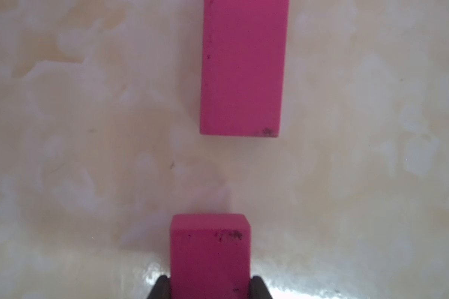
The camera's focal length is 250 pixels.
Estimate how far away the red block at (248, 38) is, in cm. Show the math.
Real size: about 2.8 cm
Opposite edges: (203, 36), (285, 40)
Size in pixels = sqrt((285 - 203)^2 + (40 - 36)^2) = 82 px
Distance from the camera = focal length * real size / size in pixels = 250 * 2.8 / 82 = 8.5 cm
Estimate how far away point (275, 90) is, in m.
0.088
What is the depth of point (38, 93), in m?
0.100
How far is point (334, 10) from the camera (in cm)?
9.7
